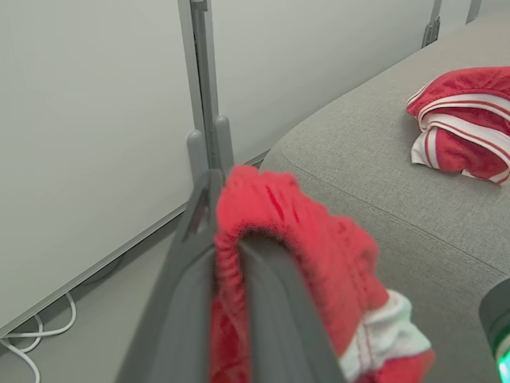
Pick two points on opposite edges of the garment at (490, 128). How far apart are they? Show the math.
Real span ≈ 12.4 cm
Edge pixels: (485, 67), (496, 182)
Span in the image = √((496 − 485)² + (182 − 67)²) = 116 px
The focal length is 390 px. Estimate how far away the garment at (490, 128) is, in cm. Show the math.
Distance = focal length × real span / span in the image = 390 × 12.4 / 116 = 41.7 cm
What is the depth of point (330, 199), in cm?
48.0
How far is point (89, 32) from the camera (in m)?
0.56
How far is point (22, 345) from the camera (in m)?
0.68
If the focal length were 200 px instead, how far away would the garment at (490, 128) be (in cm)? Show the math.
Distance = focal length × real span / span in the image = 200 × 12.4 / 116 = 21.4 cm
